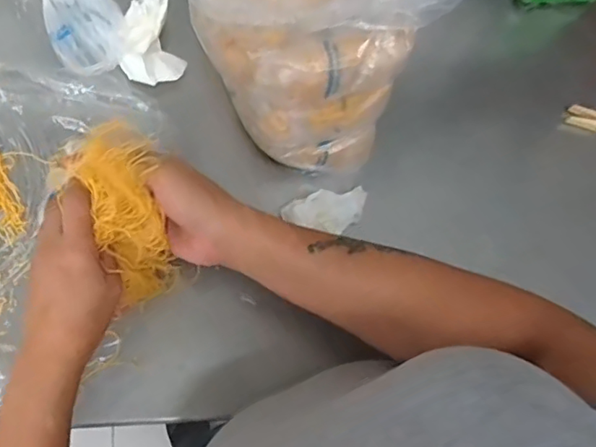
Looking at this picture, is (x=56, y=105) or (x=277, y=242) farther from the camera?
(x=56, y=105)

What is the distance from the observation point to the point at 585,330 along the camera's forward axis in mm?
362

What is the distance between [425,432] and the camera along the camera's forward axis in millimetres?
251

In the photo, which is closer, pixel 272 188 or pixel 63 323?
pixel 63 323

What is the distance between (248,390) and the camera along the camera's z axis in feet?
1.52

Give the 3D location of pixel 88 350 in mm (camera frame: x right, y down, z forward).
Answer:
(-145, 88, 357)

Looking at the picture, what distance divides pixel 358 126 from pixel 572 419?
0.29m

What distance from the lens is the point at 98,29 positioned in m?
0.51

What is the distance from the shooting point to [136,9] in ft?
1.71

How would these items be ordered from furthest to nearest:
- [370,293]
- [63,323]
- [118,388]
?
[118,388]
[370,293]
[63,323]

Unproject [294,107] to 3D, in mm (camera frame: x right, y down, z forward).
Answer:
(-7, -88, 429)

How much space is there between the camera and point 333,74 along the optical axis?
1.349 feet

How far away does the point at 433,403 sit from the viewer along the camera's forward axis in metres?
0.26

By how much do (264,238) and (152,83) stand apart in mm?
221

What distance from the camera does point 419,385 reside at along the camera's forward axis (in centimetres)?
27.8

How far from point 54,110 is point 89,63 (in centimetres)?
5.8

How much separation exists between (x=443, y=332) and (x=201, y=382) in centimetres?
20.6

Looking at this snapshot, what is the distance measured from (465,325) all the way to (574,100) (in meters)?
0.33

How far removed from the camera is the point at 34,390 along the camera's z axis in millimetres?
320

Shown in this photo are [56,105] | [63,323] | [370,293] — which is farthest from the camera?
[56,105]

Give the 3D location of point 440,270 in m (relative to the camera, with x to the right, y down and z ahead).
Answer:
(0.091, 0.032, 0.398)

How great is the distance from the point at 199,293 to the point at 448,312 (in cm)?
20.8
